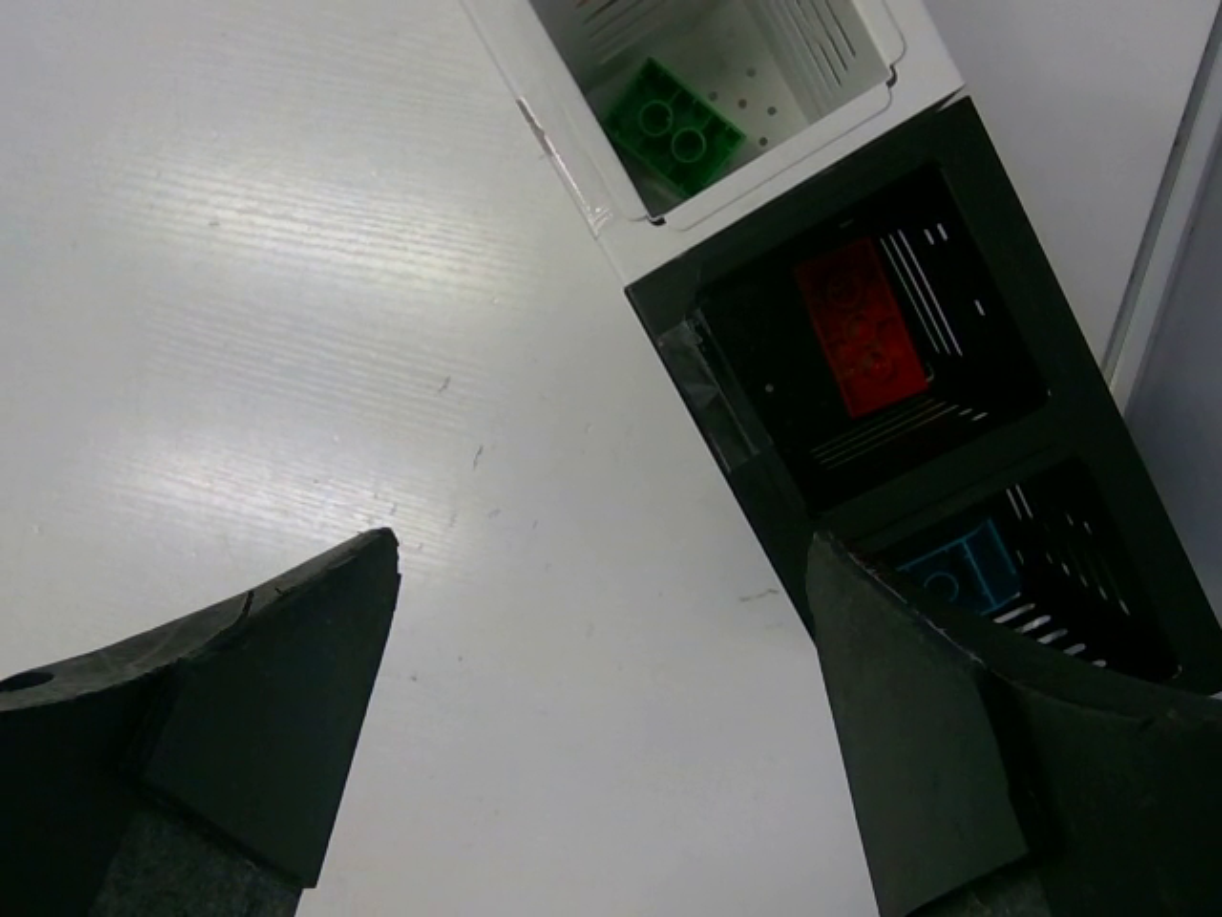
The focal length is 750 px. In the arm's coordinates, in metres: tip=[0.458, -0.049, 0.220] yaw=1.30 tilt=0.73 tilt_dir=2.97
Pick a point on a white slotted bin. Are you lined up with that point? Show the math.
White slotted bin: pixel (783, 151)
Spot straight below the gripper: (655, 431)
Error right in the image ~ 0.042 m
Error up in the image ~ 0.093 m
Image right, in the arm's axes = (cos(yaw), sin(yaw)) = (cos(1.30), sin(1.30)) = (0.267, 0.964)
Image up, in the arm's axes = (-sin(yaw), cos(yaw)) = (-0.964, 0.267)
Move = error right * image right + error up * image up = 0.042 * (0.267, 0.964) + 0.093 * (-0.964, 0.267) = (-0.078, 0.065) m
Goal = tip + move = (0.458, -0.049) + (-0.078, 0.065) = (0.380, 0.016) m
Distance to move = sqrt((-0.078)**2 + 0.065**2) = 0.102 m
Lined up (within 0.02 m)? 0.102 >= 0.02, so no
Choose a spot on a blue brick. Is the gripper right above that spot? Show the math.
Blue brick: pixel (965, 564)
Spot straight below the gripper: (655, 431)
Error right in the image ~ 0.122 m
Error up in the image ~ -0.043 m
Image right, in the arm's axes = (cos(yaw), sin(yaw)) = (cos(1.30), sin(1.30)) = (0.267, 0.964)
Image up, in the arm's axes = (-sin(yaw), cos(yaw)) = (-0.964, 0.267)
Move = error right * image right + error up * image up = 0.122 * (0.267, 0.964) + (-0.043) * (-0.964, 0.267) = (0.074, 0.106) m
Goal = tip + move = (0.458, -0.049) + (0.074, 0.106) = (0.532, 0.057) m
Distance to move = sqrt(0.074**2 + 0.106**2) = 0.129 m
Lined up (within 0.02 m)? 0.129 >= 0.02, so no
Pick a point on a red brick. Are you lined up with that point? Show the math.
Red brick: pixel (858, 325)
Spot straight below the gripper: (655, 431)
Error right in the image ~ 0.081 m
Error up in the image ~ 0.047 m
Image right, in the arm's axes = (cos(yaw), sin(yaw)) = (cos(1.30), sin(1.30)) = (0.267, 0.964)
Image up, in the arm's axes = (-sin(yaw), cos(yaw)) = (-0.964, 0.267)
Move = error right * image right + error up * image up = 0.081 * (0.267, 0.964) + 0.047 * (-0.964, 0.267) = (-0.024, 0.091) m
Goal = tip + move = (0.458, -0.049) + (-0.024, 0.091) = (0.434, 0.042) m
Distance to move = sqrt((-0.024)**2 + 0.091**2) = 0.094 m
Lined up (within 0.02 m)? 0.094 >= 0.02, so no
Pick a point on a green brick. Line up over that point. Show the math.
Green brick: pixel (671, 123)
Spot straight below the gripper: (655, 431)
Error right in the image ~ 0.007 m
Error up in the image ~ 0.123 m
Image right, in the arm's axes = (cos(yaw), sin(yaw)) = (cos(1.30), sin(1.30)) = (0.267, 0.964)
Image up, in the arm's axes = (-sin(yaw), cos(yaw)) = (-0.964, 0.267)
Move = error right * image right + error up * image up = 0.007 * (0.267, 0.964) + 0.123 * (-0.964, 0.267) = (-0.117, 0.040) m
Goal = tip + move = (0.458, -0.049) + (-0.117, 0.040) = (0.341, -0.009) m
Distance to move = sqrt((-0.117)**2 + 0.040**2) = 0.124 m
Already lined up (within 0.02 m)? 0.124 >= 0.02, so no
